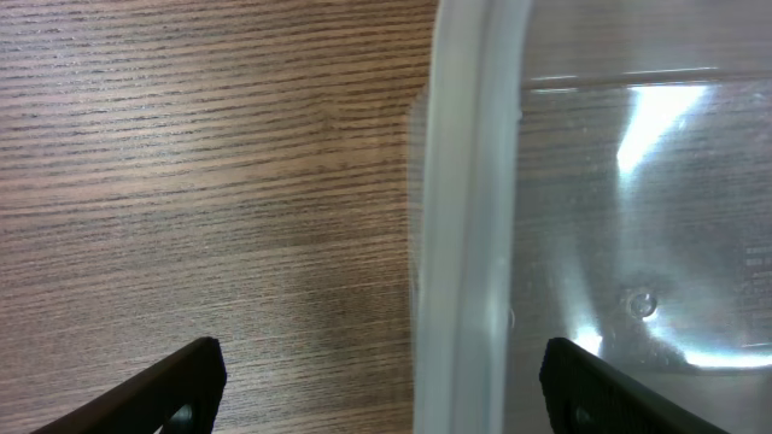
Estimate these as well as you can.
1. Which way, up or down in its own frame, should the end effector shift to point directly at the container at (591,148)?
up
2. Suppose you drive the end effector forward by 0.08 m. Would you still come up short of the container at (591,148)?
no
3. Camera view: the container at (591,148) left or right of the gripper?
right
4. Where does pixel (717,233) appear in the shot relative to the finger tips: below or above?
above
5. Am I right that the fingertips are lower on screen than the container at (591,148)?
yes
